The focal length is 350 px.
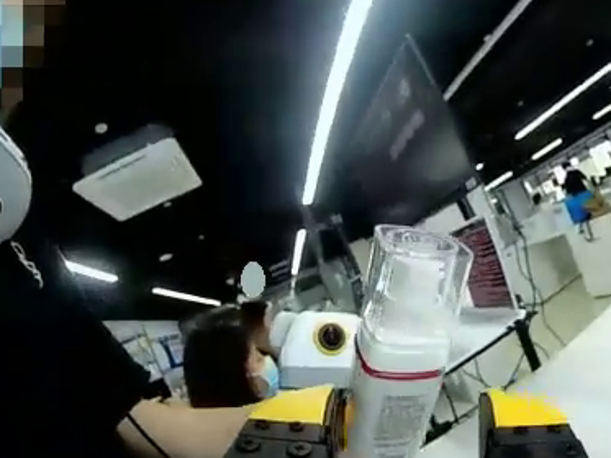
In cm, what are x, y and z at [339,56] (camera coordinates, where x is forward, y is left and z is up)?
(219.9, -18.4, 120.3)

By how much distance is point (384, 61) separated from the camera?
2.814 meters

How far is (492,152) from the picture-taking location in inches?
201.50

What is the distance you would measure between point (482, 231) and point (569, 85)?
4.903m

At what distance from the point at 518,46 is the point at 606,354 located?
3578 millimetres

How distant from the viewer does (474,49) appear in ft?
9.287

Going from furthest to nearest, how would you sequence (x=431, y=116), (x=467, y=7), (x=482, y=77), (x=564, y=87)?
(x=564, y=87) > (x=482, y=77) > (x=467, y=7) > (x=431, y=116)

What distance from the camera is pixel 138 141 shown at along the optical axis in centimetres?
233.5

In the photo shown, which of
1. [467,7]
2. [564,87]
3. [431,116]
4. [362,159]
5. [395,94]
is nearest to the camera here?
[431,116]

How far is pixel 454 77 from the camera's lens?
328.6cm

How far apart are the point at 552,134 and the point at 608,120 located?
1.200 m

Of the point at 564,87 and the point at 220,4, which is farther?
the point at 564,87

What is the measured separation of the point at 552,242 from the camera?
308.5 centimetres

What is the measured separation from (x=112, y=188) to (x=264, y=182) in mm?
2042

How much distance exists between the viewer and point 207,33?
2007mm

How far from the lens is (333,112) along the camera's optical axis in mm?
2901

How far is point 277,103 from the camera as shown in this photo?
9.692 ft

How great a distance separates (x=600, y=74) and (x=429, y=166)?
507.3cm

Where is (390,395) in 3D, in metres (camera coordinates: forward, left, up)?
(0.095, -0.024, -0.051)

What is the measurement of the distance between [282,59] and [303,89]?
0.445m

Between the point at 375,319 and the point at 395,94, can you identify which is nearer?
the point at 375,319

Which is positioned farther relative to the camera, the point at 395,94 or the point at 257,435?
the point at 395,94

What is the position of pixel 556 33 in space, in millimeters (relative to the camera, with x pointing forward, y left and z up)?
(2538, -2520, 2184)
